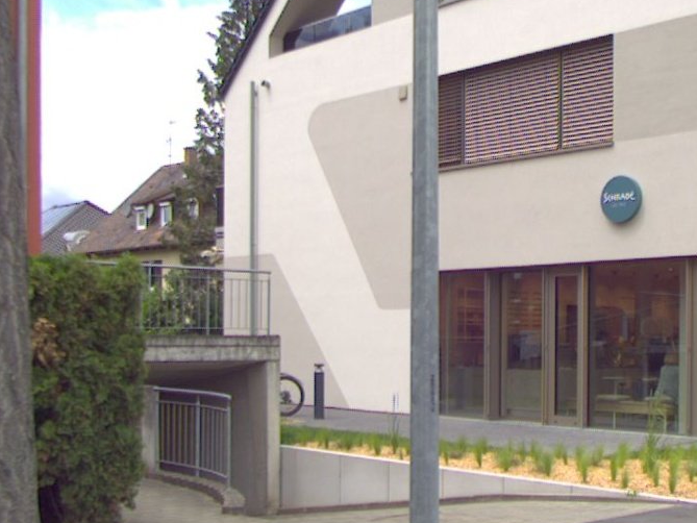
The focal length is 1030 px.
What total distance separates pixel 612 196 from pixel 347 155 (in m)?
6.68

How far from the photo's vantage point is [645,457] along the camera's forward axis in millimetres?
11762

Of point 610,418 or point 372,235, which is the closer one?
point 610,418

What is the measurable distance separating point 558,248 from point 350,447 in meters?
5.16

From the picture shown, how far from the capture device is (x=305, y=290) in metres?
22.1

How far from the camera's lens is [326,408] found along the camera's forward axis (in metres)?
20.4

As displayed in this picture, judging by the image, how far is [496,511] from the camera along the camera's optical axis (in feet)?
33.2

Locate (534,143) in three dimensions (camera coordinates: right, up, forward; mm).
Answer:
(3227, 1936, 17833)

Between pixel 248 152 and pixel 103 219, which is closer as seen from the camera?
pixel 248 152

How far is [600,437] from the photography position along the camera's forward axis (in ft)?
49.0

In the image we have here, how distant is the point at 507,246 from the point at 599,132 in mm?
2448

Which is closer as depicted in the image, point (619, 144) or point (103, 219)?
point (619, 144)

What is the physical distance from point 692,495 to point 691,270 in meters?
6.00

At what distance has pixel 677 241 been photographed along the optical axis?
15.4 m

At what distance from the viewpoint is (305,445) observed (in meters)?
14.8

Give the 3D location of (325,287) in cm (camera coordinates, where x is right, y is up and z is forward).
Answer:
(-45, -53, 2165)

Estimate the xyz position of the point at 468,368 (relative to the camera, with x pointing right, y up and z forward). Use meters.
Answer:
(2.97, -2.53, 25.12)

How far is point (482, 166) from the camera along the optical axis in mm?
18479

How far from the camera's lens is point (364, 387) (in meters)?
20.6

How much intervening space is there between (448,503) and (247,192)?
13173 millimetres

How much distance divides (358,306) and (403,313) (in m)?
1.31

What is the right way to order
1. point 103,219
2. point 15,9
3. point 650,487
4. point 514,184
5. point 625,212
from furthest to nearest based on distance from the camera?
1. point 103,219
2. point 514,184
3. point 625,212
4. point 650,487
5. point 15,9

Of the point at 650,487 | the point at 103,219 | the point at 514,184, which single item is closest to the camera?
the point at 650,487
